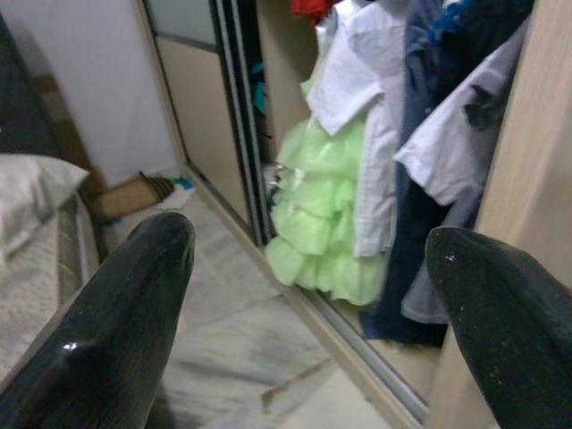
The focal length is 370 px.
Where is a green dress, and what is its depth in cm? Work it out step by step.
Location: (325, 223)
Edges: (315, 118), (330, 295)
Size in the image = √((330 − 315)² + (295 − 118)²) = 178 px
Actual size ≈ 39.1 cm
Depth = focal length × actual size ÷ size in the image = 370 × 39.1 ÷ 178 = 81.3 cm
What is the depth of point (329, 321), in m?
0.964
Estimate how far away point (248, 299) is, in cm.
114.2
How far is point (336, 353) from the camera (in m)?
0.935
